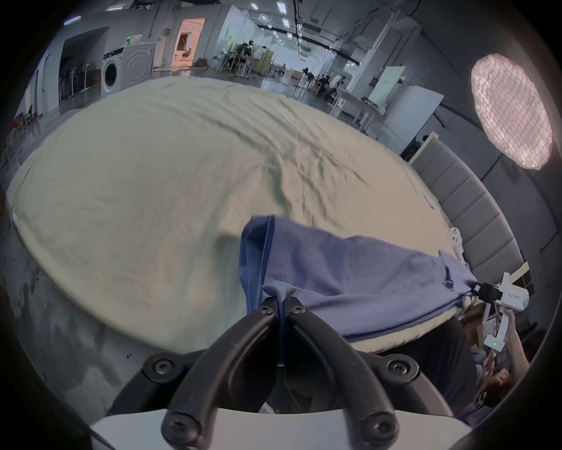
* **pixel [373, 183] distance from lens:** 40.5 cm
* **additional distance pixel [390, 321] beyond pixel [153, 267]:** 3.3 cm
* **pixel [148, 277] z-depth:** 11.9 cm
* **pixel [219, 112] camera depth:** 34.5 cm
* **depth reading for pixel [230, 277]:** 15.2 cm
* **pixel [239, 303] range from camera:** 14.0 cm
